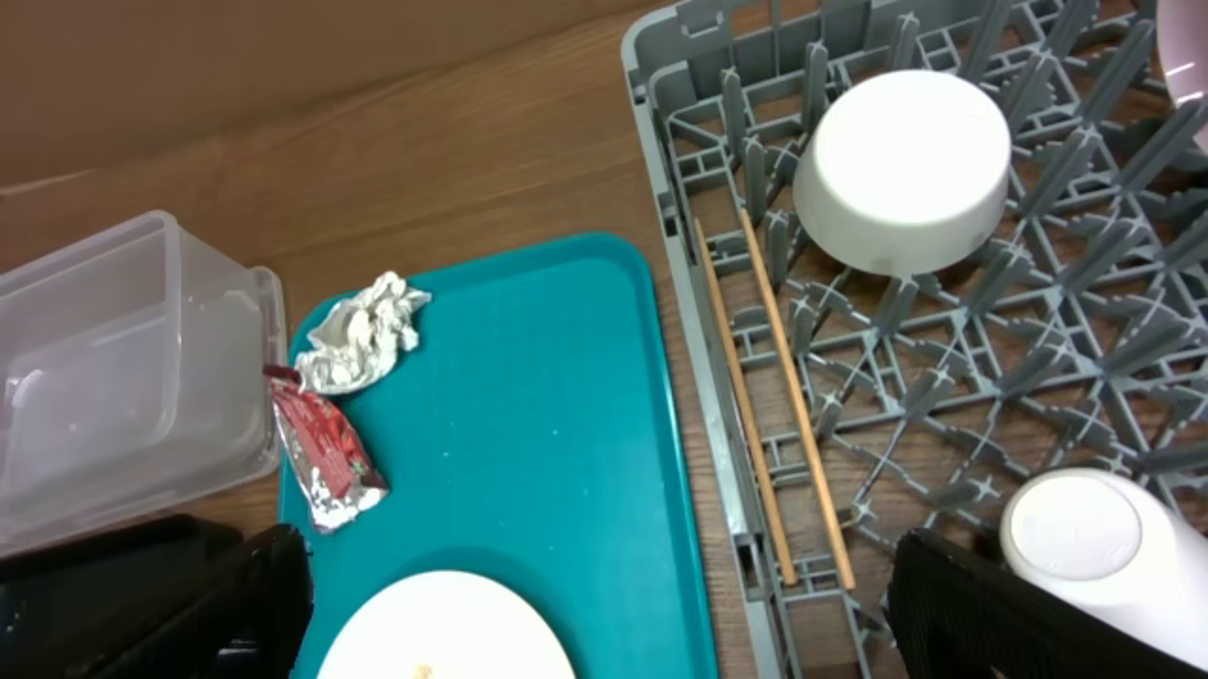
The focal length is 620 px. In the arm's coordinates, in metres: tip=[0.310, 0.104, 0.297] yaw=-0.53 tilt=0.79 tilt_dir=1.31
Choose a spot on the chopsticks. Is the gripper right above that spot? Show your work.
Chopsticks: pixel (795, 400)
Going straight down, the gripper lands at: (726, 548)
Gap right in the image ≈ 0.046 m
Gap up in the image ≈ 0.084 m
Image right, in the arm's axes = (cos(yaw), sin(yaw)) = (cos(-0.53), sin(-0.53)) = (0.863, -0.506)
Image up, in the arm's axes = (-sin(yaw), cos(yaw)) = (0.506, 0.863)
Move = gap right * image right + gap up * image up = 0.046 * (0.863, -0.506) + 0.084 * (0.506, 0.863) = (0.082, 0.049) m
New position = tip + move = (0.310, 0.104) + (0.082, 0.049) = (0.392, 0.153) m
Distance to move = sqrt(0.082^2 + 0.049^2) = 0.096 m
Lined up (within 0.02 m)? 0.096 >= 0.02, so no
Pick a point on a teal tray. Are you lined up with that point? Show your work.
Teal tray: pixel (548, 434)
Going straight down, the gripper lands at: (726, 548)
Gap right in the image ≈ -0.119 m
Gap up in the image ≈ 0.074 m
Image right, in the arm's axes = (cos(yaw), sin(yaw)) = (cos(-0.53), sin(-0.53)) = (0.863, -0.506)
Image up, in the arm's axes = (-sin(yaw), cos(yaw)) = (0.506, 0.863)
Move = gap right * image right + gap up * image up = -0.119 * (0.863, -0.506) + 0.074 * (0.506, 0.863) = (-0.065, 0.124) m
New position = tip + move = (0.310, 0.104) + (-0.065, 0.124) = (0.245, 0.228) m
Distance to move = sqrt((-0.065)^2 + 0.124^2) = 0.140 m
Lined up (within 0.02 m)? 0.140 >= 0.02, so no
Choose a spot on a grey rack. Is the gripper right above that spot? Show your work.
Grey rack: pixel (1057, 359)
Going straight down, the gripper lands at: (726, 548)
Gap right in the image ≈ 0.176 m
Gap up in the image ≈ 0.094 m
Image right, in the arm's axes = (cos(yaw), sin(yaw)) = (cos(-0.53), sin(-0.53)) = (0.863, -0.506)
Image up, in the arm's axes = (-sin(yaw), cos(yaw)) = (0.506, 0.863)
Move = gap right * image right + gap up * image up = 0.176 * (0.863, -0.506) + 0.094 * (0.506, 0.863) = (0.199, -0.008) m
New position = tip + move = (0.310, 0.104) + (0.199, -0.008) = (0.509, 0.096) m
Distance to move = sqrt(0.199^2 + (-0.008)^2) = 0.199 m
Lined up (within 0.02 m)? 0.199 >= 0.02, so no
